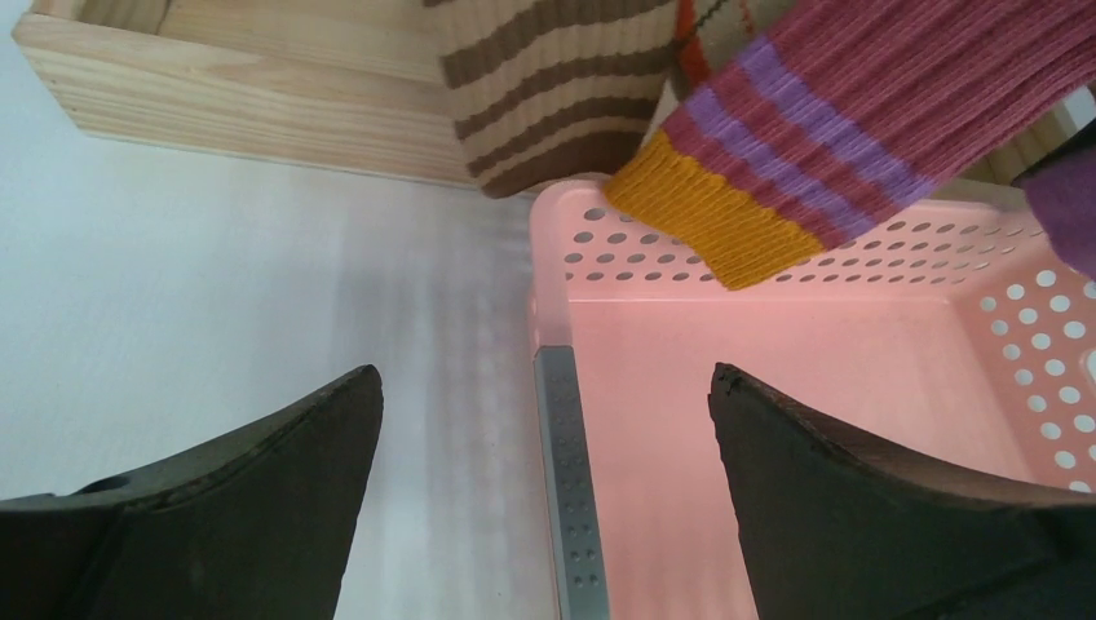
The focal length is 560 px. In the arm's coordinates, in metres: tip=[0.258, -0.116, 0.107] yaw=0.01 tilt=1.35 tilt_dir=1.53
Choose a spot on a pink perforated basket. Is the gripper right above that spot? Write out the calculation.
Pink perforated basket: pixel (937, 315)
Going straight down, the gripper lands at: (488, 458)
Error right in the picture ≈ 0.271 m
Error up in the picture ≈ 0.097 m
Picture right, in the arm's axes = (cos(yaw), sin(yaw)) = (cos(0.01), sin(0.01)) = (1.000, 0.010)
Picture up, in the arm's axes = (-sin(yaw), cos(yaw)) = (-0.010, 1.000)
Move = error right · picture right + error up · picture up = 0.271 · (1.000, 0.010) + 0.097 · (-0.010, 1.000) = (0.270, 0.100) m
Target = tip + move = (0.258, -0.116) + (0.270, 0.100) = (0.528, -0.016) m
Length of the move = √(0.270² + 0.100²) = 0.288 m
Lined up (within 0.02 m)? 0.288 ≥ 0.02, so no
